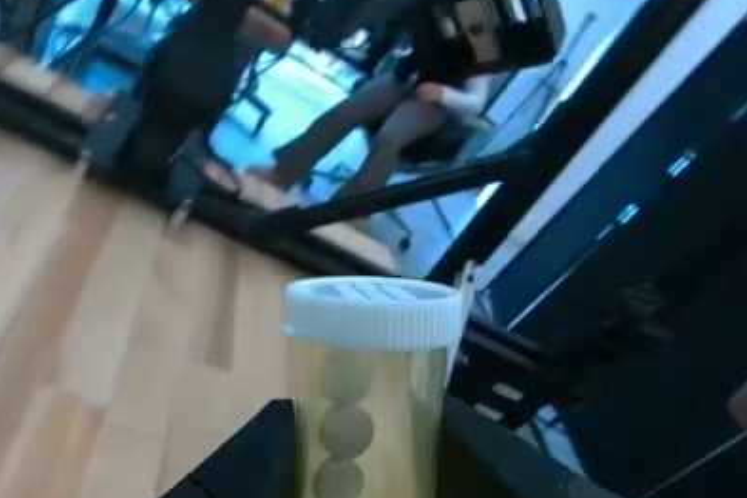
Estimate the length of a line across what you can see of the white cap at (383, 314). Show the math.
True size ≈ 2.6 cm
Edge pixels: (286, 314), (460, 314)
Size in pixels = 460 - 286 = 174 px
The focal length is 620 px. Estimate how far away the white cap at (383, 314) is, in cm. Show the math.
Distance from the camera = focal length * true size / size in pixels = 620 * 2.6 / 174 = 9.3 cm
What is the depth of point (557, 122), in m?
0.614
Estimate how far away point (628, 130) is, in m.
3.079
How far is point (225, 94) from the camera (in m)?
0.586
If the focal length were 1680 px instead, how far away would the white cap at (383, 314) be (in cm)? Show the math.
Distance from the camera = focal length * true size / size in pixels = 1680 * 2.6 / 174 = 25.1 cm
